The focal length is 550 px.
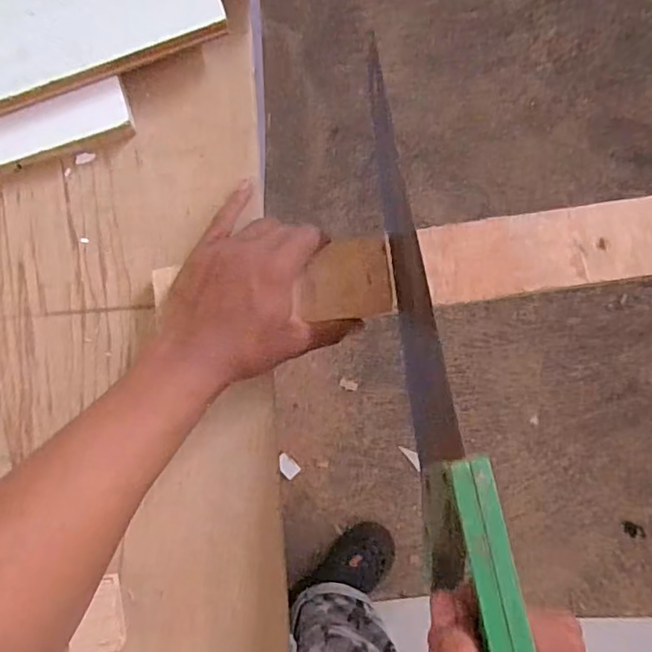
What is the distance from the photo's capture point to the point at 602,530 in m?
1.177

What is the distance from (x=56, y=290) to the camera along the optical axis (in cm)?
42.0

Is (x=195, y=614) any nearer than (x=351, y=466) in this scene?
Yes

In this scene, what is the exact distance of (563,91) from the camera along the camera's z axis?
1243mm

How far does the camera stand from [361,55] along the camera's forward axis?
120.4 cm

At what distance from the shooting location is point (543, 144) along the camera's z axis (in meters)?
1.233

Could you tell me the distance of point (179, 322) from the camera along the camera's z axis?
1.210ft

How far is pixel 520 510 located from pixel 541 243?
0.916m

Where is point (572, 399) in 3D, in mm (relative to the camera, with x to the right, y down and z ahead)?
(511, 156, 1205)

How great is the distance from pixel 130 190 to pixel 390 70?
0.935m

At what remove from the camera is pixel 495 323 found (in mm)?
1210

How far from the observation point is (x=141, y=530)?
0.397 m

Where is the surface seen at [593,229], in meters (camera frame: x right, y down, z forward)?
(0.191, -0.068, 0.425)

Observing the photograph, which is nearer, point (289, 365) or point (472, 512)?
point (472, 512)

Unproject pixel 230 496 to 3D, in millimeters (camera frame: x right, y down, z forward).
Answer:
(-74, 131, 408)

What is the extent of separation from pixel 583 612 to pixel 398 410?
55.4cm

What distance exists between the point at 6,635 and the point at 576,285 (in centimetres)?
40.2

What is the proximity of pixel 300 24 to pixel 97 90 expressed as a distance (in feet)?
2.974

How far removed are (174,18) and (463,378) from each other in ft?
3.044

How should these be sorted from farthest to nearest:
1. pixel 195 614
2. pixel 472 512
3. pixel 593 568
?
pixel 593 568, pixel 195 614, pixel 472 512

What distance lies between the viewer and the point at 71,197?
0.428 m

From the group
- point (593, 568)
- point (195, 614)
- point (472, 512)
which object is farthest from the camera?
point (593, 568)
